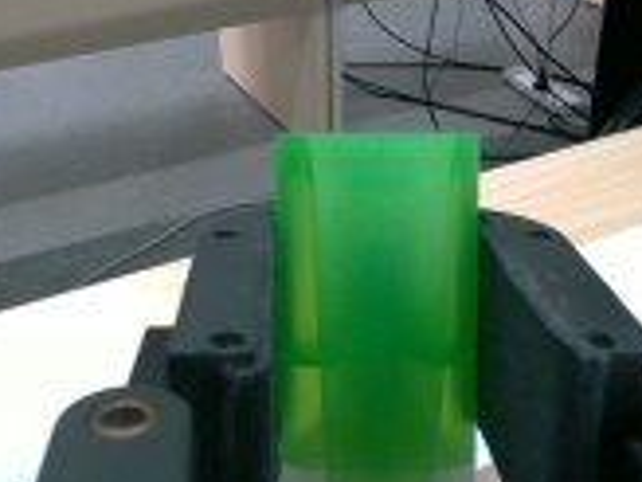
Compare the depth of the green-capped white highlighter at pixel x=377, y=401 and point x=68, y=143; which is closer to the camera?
The nearer one is the green-capped white highlighter at pixel x=377, y=401.

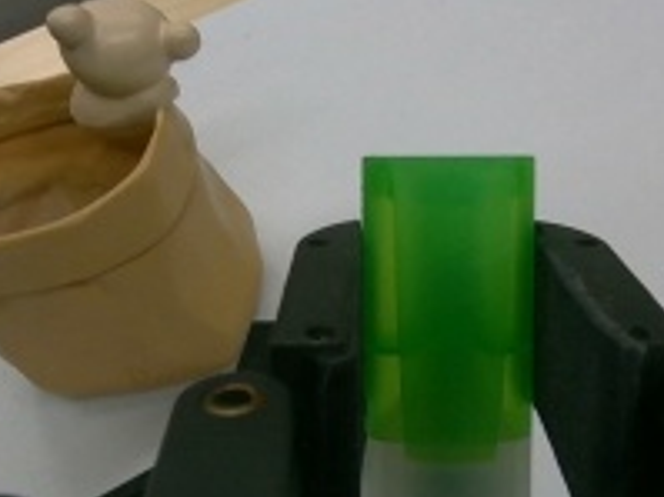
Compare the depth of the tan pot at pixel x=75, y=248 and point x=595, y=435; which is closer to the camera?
The nearer one is point x=595, y=435.

